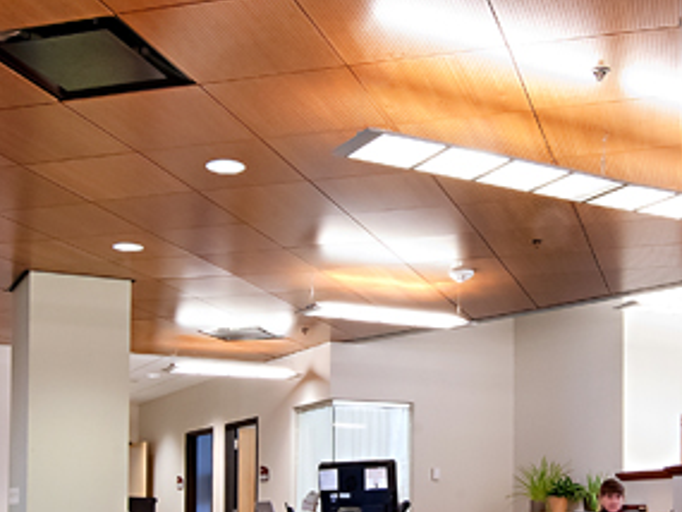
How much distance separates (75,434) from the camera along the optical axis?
9.91 metres

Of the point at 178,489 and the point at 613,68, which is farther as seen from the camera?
the point at 178,489

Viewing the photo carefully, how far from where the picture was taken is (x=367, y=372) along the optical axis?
13.9 m

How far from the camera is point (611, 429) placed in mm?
13715

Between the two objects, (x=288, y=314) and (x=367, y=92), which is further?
(x=288, y=314)

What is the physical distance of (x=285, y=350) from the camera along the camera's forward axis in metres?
14.0

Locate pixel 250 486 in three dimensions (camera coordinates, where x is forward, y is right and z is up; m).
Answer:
(16.54, -1.23, -3.15)

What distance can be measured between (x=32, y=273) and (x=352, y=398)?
4.95 m

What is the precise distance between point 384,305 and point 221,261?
2339 mm

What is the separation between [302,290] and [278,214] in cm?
267

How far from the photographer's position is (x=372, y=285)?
33.4ft

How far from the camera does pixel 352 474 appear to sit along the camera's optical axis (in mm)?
9242

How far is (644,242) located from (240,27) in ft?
14.4

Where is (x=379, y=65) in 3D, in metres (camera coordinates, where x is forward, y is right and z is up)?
(5.28, 0.17, 0.82)

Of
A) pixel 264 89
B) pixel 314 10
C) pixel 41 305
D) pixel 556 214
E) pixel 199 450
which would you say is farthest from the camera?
pixel 199 450

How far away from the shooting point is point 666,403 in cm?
1409

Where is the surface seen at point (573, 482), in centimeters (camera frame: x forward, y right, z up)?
(1382, 268, -261)

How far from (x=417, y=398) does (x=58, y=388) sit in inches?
216

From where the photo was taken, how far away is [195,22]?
485cm

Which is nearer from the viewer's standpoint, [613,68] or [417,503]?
[613,68]

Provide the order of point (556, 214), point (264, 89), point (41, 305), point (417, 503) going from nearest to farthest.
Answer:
point (264, 89) → point (556, 214) → point (41, 305) → point (417, 503)

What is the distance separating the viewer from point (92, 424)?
394 inches

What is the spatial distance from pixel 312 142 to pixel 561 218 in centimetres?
208
